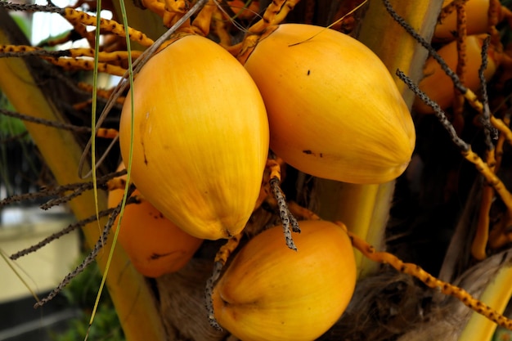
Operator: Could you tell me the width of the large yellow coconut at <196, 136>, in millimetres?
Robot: Just about 150 millimetres.
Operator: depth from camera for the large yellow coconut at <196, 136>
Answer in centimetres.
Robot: I'd estimate 84.8 centimetres.
